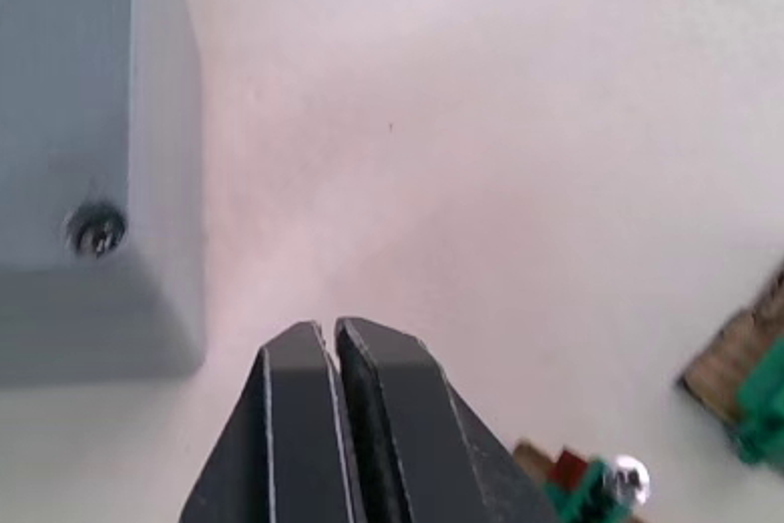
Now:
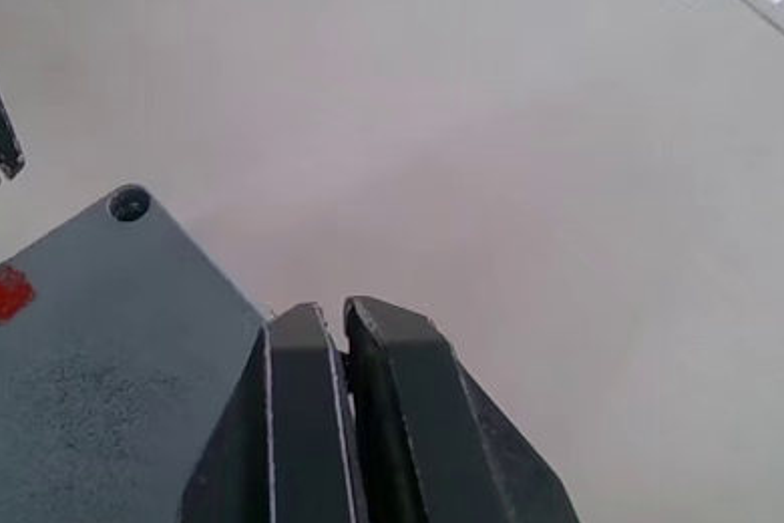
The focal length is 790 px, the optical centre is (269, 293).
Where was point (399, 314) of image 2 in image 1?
on the gripper
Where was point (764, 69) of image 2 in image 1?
out of view
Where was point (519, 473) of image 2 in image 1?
on the gripper
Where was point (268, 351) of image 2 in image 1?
on the gripper
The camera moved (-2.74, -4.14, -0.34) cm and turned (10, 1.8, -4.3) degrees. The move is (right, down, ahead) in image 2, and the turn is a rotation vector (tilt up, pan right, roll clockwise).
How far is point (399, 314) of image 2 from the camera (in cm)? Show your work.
In image 1: it moves with the camera, so can't triangulate
Depth by eye ≈ 8.6 cm
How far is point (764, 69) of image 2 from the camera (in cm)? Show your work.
In image 1: out of view, so can't triangulate
Depth by eye ≈ 24.3 cm
